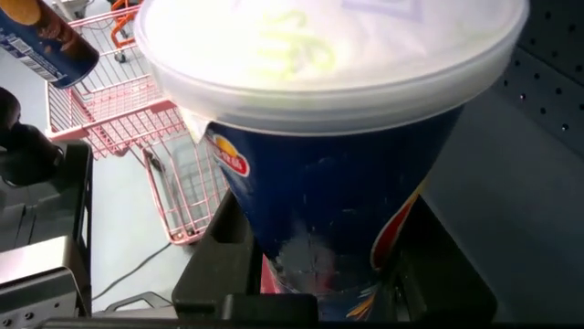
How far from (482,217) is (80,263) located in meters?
0.523

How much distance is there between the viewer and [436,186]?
26.3 cm

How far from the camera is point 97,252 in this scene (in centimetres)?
118.2

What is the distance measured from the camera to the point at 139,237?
1.203 metres

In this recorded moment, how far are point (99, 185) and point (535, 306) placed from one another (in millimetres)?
1566

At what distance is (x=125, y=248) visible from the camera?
1181mm

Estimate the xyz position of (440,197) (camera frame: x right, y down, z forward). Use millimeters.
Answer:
(126, 27, 257)

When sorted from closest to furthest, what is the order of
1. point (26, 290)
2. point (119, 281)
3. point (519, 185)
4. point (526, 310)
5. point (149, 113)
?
1. point (526, 310)
2. point (519, 185)
3. point (26, 290)
4. point (149, 113)
5. point (119, 281)

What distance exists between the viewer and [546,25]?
0.280 metres

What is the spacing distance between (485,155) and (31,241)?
601 mm

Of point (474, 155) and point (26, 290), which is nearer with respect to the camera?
point (474, 155)

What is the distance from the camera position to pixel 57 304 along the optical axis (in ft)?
1.372

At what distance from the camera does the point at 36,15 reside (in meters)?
0.309

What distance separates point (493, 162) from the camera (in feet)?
0.907

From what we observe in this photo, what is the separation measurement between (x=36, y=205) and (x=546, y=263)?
25.42 inches

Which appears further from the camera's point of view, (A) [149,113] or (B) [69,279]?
(A) [149,113]

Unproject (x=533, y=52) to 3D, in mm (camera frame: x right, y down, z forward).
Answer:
(236, -112, 295)

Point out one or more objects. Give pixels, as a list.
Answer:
- pink wire cart (137, 137)
